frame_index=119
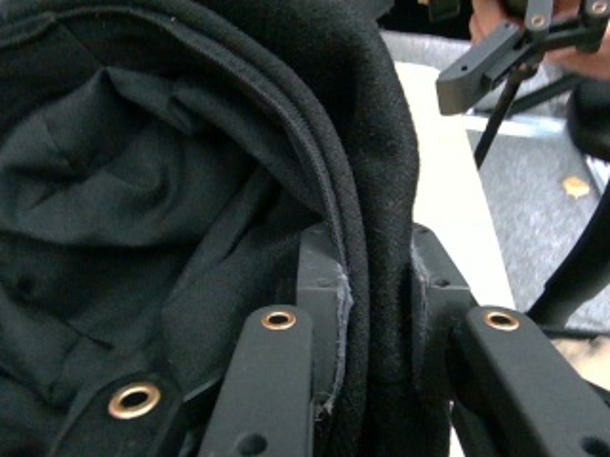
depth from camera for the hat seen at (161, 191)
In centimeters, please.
About 16.1 centimetres.

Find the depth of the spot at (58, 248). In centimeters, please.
16.2 centimetres from the camera.

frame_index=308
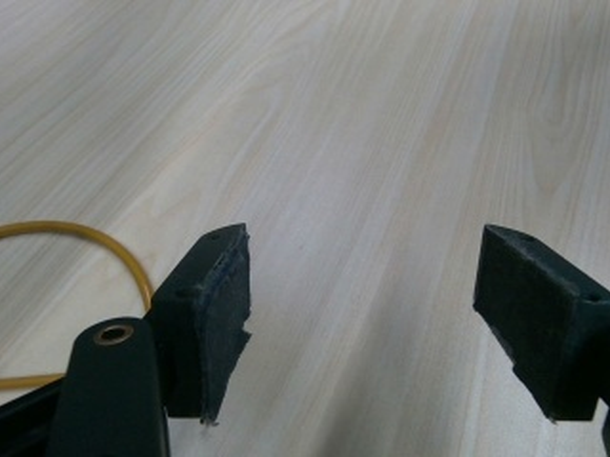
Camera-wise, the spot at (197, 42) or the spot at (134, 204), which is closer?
The spot at (134, 204) is closer.

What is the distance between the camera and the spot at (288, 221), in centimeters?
20.6 centimetres.

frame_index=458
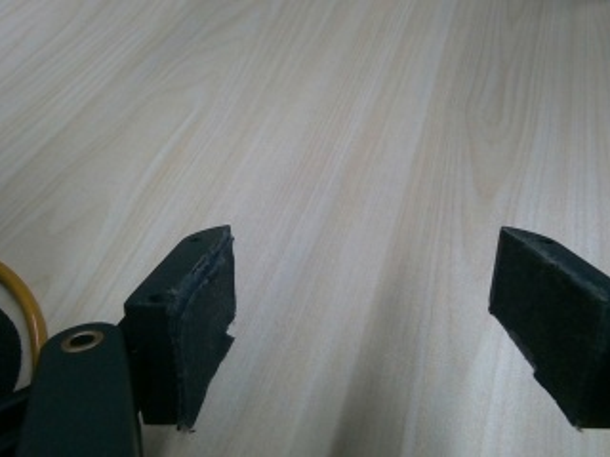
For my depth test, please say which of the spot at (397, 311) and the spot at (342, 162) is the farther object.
My answer is the spot at (342, 162).

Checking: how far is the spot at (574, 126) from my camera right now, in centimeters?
21.2 centimetres.

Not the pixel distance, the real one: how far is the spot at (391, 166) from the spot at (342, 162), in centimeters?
Estimated: 2.5 centimetres.

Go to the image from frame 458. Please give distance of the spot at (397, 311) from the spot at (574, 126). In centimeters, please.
approx 14.8 centimetres

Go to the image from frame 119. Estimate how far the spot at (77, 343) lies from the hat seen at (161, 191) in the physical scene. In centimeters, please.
About 7.1 centimetres.

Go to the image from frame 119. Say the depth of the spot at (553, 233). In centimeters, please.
116.6 centimetres, roughly.

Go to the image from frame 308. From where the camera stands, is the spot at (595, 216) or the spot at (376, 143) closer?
The spot at (595, 216) is in front.

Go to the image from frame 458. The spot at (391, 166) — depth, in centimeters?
About 20.2 centimetres from the camera.

